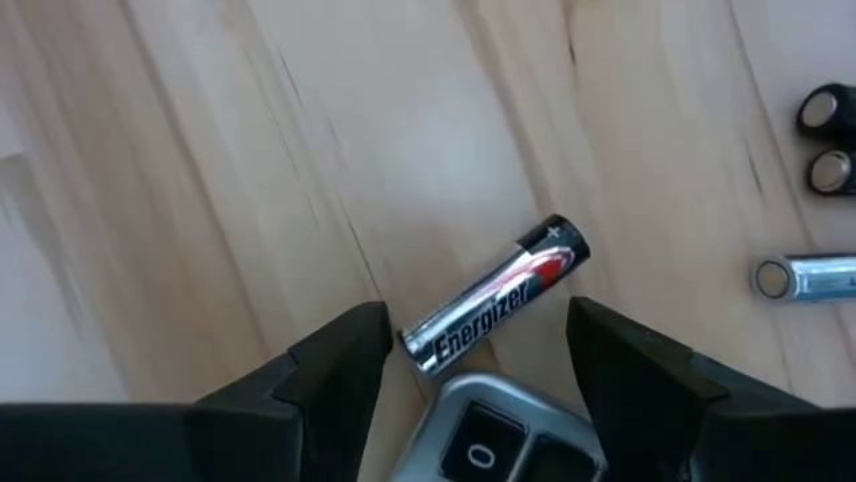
Measuring in pixels up from the bottom edge of the photo, is the Energizer battery at <498, 307> at a greater height than the grey calculator?
yes
If you slide a card upward over the picture from the bottom, which of the Energizer battery at <498, 307> or the grey calculator disappears sooner?
the grey calculator
